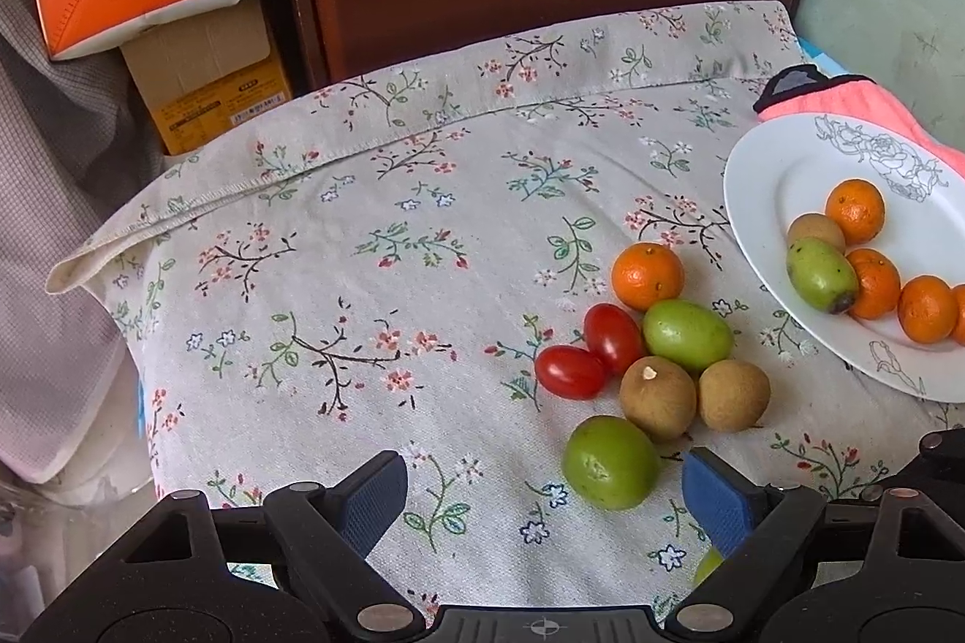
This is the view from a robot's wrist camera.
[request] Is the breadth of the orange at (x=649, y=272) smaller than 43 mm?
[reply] Yes.
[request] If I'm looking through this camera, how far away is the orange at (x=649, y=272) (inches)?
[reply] Maybe 8.5 in.
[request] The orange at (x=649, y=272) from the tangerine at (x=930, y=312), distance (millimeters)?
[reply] approx 134 mm
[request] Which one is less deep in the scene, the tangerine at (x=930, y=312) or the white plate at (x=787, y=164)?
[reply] The tangerine is the nearer one.
